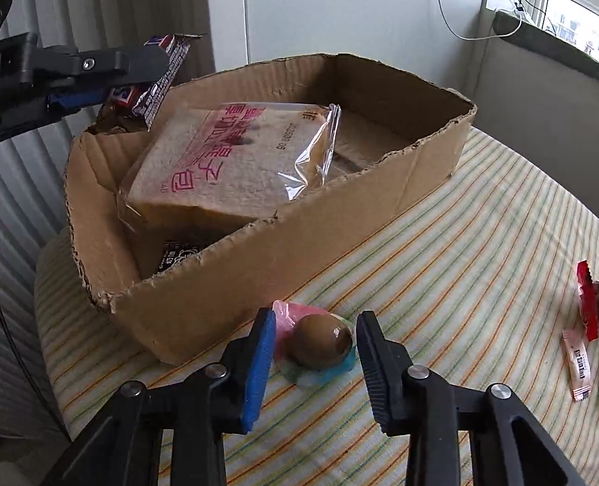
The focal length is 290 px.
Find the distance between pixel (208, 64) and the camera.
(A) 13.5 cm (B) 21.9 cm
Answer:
B
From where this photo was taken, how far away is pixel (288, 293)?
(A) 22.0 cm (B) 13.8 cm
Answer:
B
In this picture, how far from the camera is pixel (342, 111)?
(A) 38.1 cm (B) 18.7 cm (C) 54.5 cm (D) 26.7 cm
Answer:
D
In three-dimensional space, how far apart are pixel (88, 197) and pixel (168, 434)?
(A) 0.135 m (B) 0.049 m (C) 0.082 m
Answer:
A
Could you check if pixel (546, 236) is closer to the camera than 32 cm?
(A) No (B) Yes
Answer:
B
